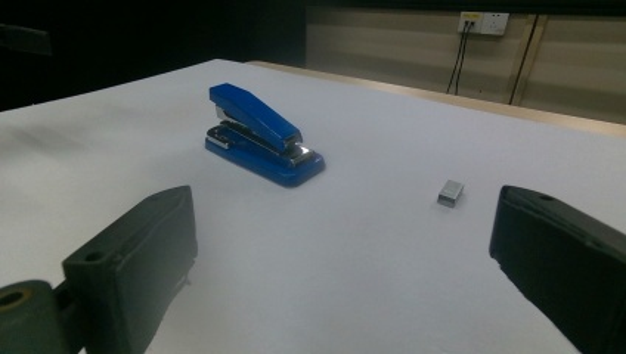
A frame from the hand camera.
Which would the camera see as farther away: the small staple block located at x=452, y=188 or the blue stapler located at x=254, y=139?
The blue stapler.
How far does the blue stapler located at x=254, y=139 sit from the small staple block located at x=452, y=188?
17.6 cm.
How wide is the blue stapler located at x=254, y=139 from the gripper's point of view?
5.6 cm.
